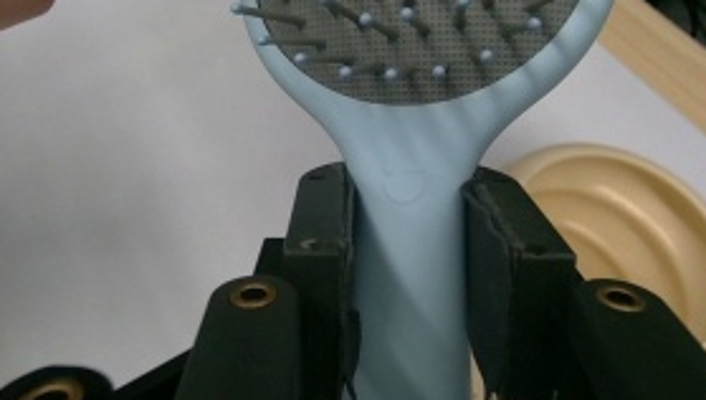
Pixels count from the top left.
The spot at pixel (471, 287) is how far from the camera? 9.1 centimeters from the camera.
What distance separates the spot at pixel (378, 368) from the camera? I'd say 9.0 centimeters.
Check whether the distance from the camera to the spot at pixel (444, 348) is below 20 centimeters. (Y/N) Y.
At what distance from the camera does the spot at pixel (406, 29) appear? Maybe 8.2 centimeters.
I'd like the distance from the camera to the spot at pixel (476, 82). About 8.2 centimeters from the camera.
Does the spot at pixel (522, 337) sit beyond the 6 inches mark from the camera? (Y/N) N.
